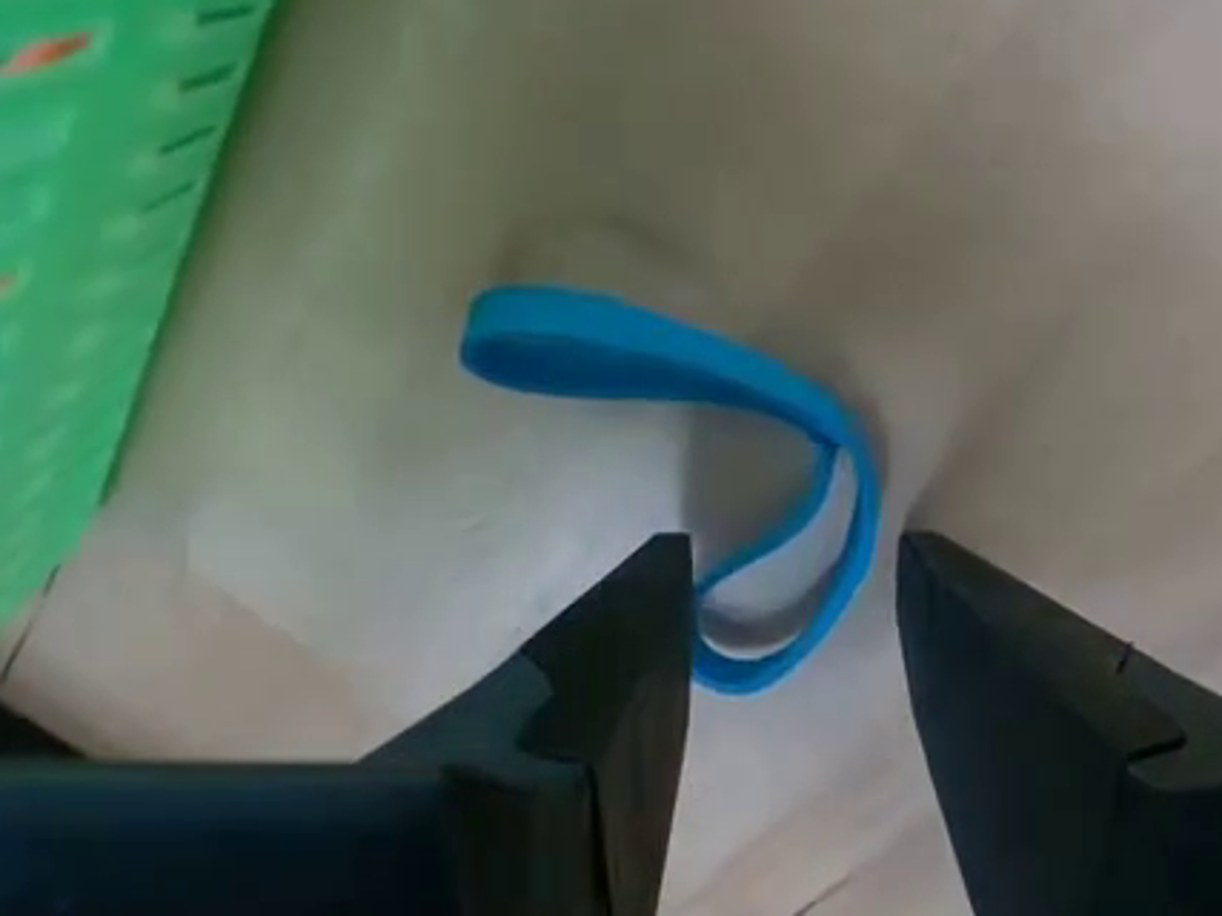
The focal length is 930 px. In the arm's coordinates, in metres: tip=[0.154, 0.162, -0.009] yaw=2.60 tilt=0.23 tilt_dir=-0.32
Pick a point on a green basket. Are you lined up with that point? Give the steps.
Green basket: pixel (32, 24)
Spot straight below the gripper: (811, 560)
Error right in the picture: about -0.046 m
Error up in the picture: about 0.061 m
Picture right, in the arm's axes = (cos(yaw), sin(yaw)) = (cos(2.60), sin(2.60)) = (-0.857, 0.516)
Picture up, in the arm's axes = (-sin(yaw), cos(yaw)) = (-0.516, -0.857)
Move = error right * picture right + error up * picture up = -0.046 * (-0.857, 0.516) + 0.061 * (-0.516, -0.857) = (0.008, -0.076) m
Goal = tip + move = (0.154, 0.162) + (0.008, -0.076) = (0.162, 0.086) m
Length of the move = sqrt(0.008^2 + (-0.076)^2) = 0.076 m
Lined up (within 0.02 m)? 0.076 >= 0.02, so no
